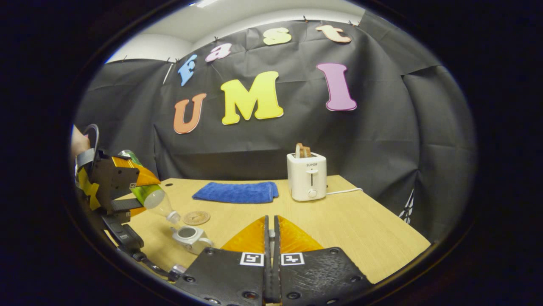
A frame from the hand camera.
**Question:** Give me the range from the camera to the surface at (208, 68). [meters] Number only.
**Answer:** 0.727

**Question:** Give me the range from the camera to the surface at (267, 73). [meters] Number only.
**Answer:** 0.626

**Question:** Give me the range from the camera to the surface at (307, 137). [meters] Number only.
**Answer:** 0.609

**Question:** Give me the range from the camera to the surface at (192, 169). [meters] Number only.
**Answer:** 0.782

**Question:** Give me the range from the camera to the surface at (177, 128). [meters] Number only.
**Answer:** 0.790

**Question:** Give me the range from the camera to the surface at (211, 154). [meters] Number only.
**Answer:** 0.730

